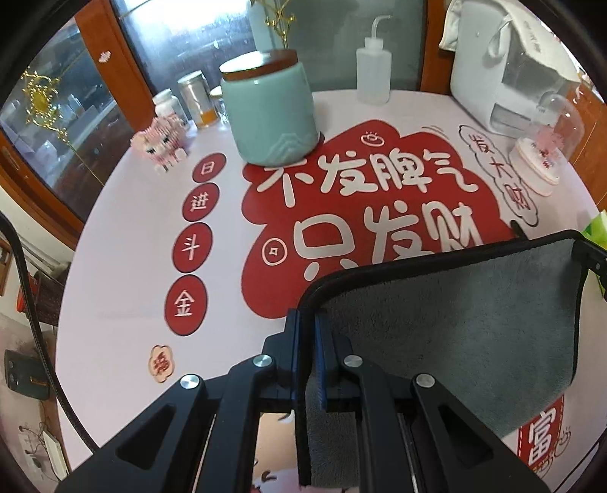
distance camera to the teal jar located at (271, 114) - 21.3 cm
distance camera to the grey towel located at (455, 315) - 16.5 cm
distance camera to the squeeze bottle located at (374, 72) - 28.8 cm
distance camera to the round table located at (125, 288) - 23.3 cm
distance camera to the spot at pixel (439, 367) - 15.0 cm
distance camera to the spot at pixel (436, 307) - 16.7 cm
